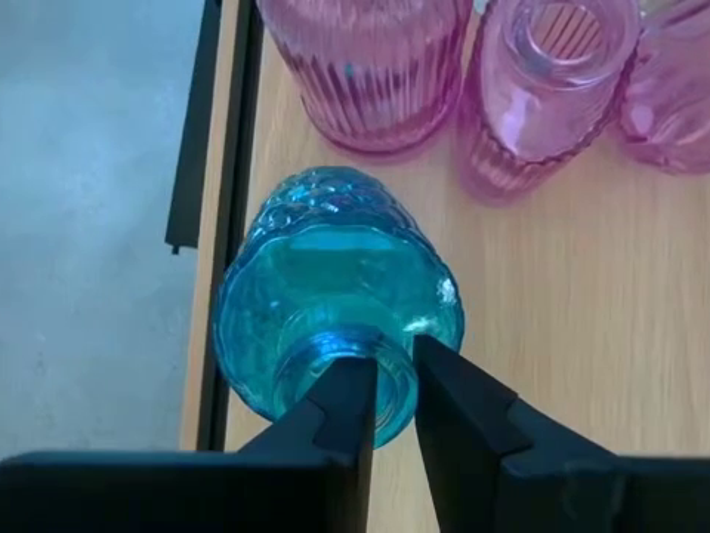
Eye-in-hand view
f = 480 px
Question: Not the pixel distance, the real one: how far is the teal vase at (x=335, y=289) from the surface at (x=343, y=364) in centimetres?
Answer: 2.1

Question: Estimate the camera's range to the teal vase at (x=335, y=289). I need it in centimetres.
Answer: 10.4

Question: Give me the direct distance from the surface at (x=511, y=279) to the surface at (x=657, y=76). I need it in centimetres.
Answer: 8.5

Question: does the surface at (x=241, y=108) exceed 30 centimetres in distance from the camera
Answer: No

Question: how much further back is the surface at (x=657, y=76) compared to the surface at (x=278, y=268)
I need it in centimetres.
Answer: 4.4

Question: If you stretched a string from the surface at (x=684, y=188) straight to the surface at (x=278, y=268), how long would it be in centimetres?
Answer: 17.3

